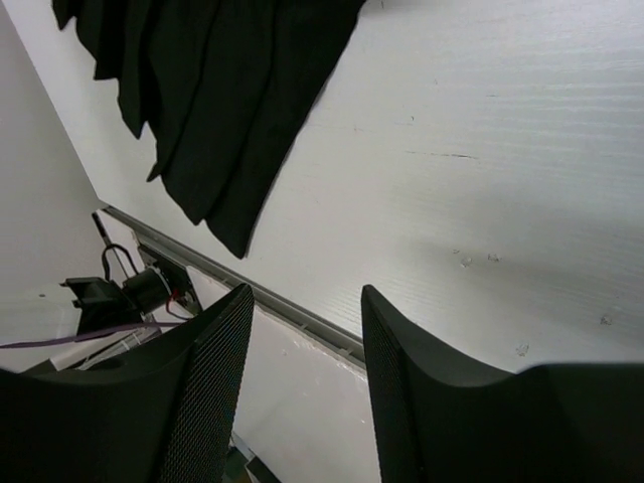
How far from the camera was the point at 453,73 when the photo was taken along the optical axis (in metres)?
0.161

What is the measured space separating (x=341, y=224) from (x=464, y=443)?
21.2cm

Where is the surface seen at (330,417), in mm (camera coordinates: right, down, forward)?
(9, 181, 419)

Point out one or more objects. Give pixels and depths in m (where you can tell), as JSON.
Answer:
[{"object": "skirt", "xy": [212, 91], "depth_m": 0.276}, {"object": "purple cable", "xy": [82, 337]}, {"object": "silver rail", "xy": [202, 264], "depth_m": 0.498}, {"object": "black mount", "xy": [112, 296], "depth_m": 0.536}]

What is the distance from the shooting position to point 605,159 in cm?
13.7

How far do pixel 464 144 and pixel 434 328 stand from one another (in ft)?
0.387

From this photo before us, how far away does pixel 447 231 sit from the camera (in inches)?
7.90

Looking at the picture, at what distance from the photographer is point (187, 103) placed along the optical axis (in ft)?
1.003

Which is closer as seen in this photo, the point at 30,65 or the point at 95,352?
the point at 30,65

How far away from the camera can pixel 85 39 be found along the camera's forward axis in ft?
1.252

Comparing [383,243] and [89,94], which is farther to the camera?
[89,94]

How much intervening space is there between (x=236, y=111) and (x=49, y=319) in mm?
400

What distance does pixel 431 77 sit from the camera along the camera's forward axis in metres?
0.168

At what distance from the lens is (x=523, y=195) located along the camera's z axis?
164mm

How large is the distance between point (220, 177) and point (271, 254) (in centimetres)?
7.8

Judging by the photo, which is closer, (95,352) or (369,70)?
(369,70)

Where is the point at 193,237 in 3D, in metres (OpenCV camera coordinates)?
(-0.154, -0.012, 0.472)

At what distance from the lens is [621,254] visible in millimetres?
147
